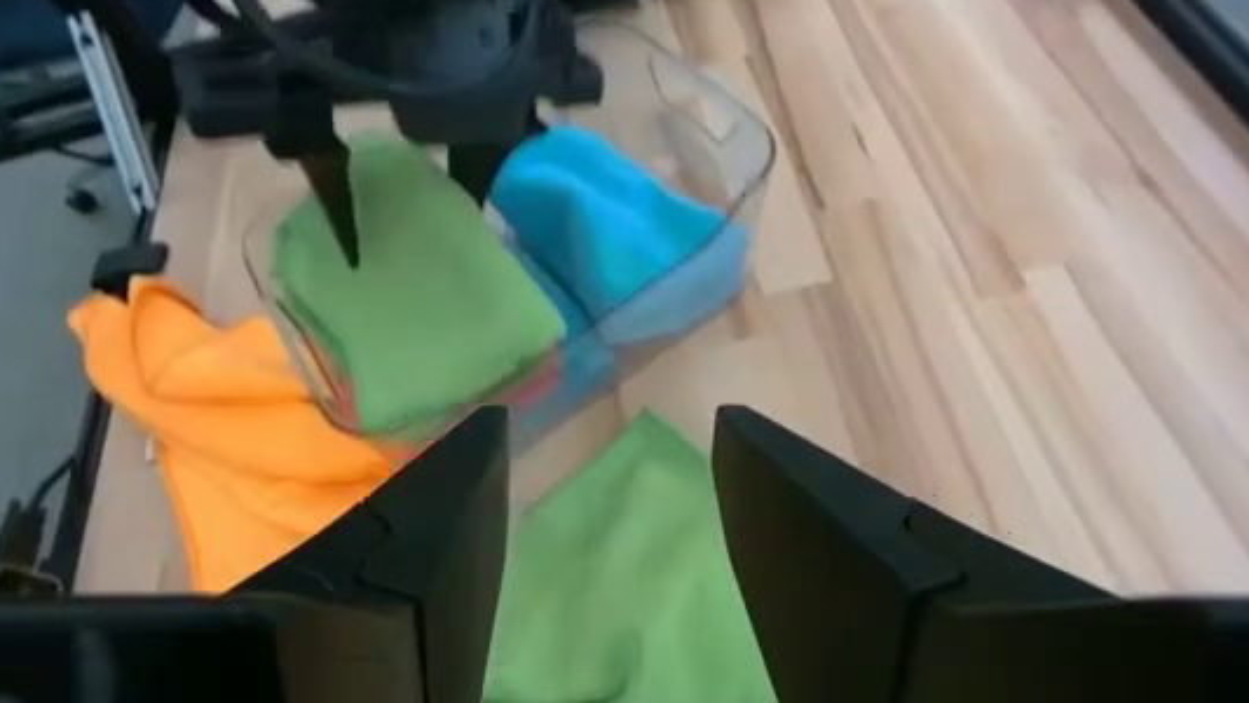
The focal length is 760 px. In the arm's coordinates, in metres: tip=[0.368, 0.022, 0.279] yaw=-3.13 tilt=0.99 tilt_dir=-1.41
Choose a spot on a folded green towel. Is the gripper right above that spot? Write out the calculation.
Folded green towel: at (413, 312)
Where the gripper would land: (709, 694)
Gap right in the image ≈ -0.119 m
Gap up in the image ≈ 0.161 m
Image right, in the arm's axes = (cos(yaw), sin(yaw)) = (cos(-3.13), sin(-3.13)) = (-1.000, -0.012)
Image up, in the arm's axes = (-sin(yaw), cos(yaw)) = (0.012, -1.000)
Move = gap right × image right + gap up × image up = -0.119 × (-1.000, -0.012) + 0.161 × (0.012, -1.000) = (0.121, -0.160) m
Target = tip + move = (0.368, 0.022) + (0.121, -0.160) = (0.489, -0.138) m
Distance to move = √(0.121² + (-0.160)²) = 0.201 m
Lined up (within 0.02 m)? 0.201 ≥ 0.02, so no
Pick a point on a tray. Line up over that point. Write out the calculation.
Tray: at (734, 125)
Where the gripper would land: (709, 694)
Gap right in the image ≈ 0.057 m
Gap up in the image ≈ 0.351 m
Image right, in the arm's axes = (cos(yaw), sin(yaw)) = (cos(-3.13), sin(-3.13)) = (-1.000, -0.012)
Image up, in the arm's axes = (-sin(yaw), cos(yaw)) = (0.012, -1.000)
Move = gap right × image right + gap up × image up = 0.057 × (-1.000, -0.012) + 0.351 × (0.012, -1.000) = (-0.053, -0.352) m
Target = tip + move = (0.368, 0.022) + (-0.053, -0.352) = (0.315, -0.330) m
Distance to move = √((-0.053)² + (-0.352)²) = 0.356 m
Lined up before moving (within 0.02 m)? 0.356 ≥ 0.02, so no
